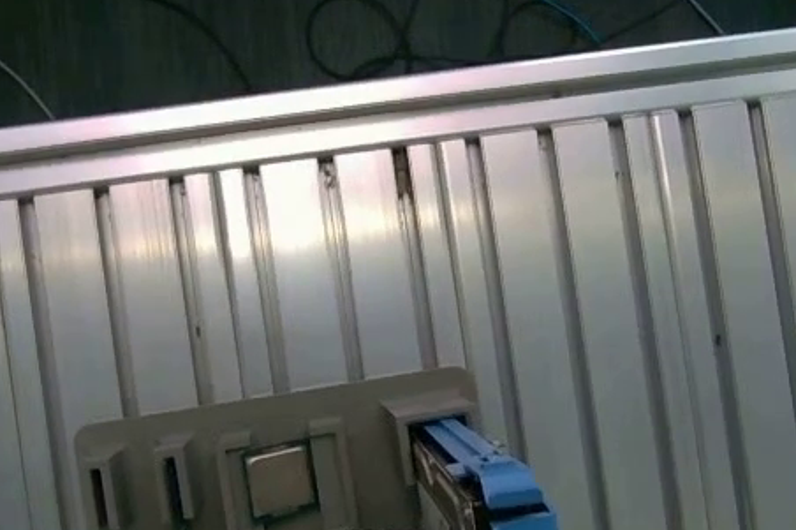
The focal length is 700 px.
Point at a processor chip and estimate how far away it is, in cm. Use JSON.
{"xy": [277, 483], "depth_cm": 35.0}
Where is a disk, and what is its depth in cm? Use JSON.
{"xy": [495, 513], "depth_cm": 21.4}
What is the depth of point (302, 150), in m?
0.374
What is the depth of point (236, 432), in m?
0.357
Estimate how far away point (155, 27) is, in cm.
121.0
